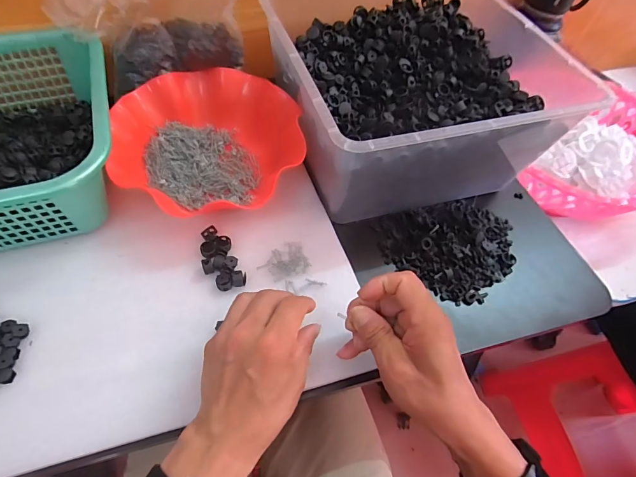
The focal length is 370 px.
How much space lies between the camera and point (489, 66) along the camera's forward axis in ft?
1.647

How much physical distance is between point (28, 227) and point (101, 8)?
0.931 ft

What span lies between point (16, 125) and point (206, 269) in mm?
355

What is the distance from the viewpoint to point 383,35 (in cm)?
51.6

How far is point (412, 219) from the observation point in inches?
18.06

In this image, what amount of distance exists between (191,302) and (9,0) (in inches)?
18.60

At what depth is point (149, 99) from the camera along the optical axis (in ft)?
1.510

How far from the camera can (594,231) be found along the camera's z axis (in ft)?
2.099

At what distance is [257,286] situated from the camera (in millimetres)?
380

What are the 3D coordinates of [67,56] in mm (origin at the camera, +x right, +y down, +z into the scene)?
(-329, -236, 472)

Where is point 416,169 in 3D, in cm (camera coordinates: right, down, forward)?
(9.8, -6.9, 40.3)

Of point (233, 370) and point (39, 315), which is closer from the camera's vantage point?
point (233, 370)

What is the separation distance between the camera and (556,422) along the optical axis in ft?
2.926

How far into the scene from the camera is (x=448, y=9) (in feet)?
1.807

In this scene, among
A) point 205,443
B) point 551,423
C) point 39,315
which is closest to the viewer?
point 205,443

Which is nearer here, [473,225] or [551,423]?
[473,225]

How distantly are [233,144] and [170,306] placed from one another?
0.234m

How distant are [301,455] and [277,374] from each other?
0.904 feet

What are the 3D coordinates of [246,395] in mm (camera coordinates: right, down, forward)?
(-52, 112, 251)

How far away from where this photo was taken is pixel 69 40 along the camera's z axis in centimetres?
45.0

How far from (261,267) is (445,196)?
0.252 metres

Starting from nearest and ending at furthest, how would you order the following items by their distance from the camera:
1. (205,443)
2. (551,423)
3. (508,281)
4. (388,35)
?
(205,443) → (508,281) → (388,35) → (551,423)

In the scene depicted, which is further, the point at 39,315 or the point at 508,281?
the point at 508,281
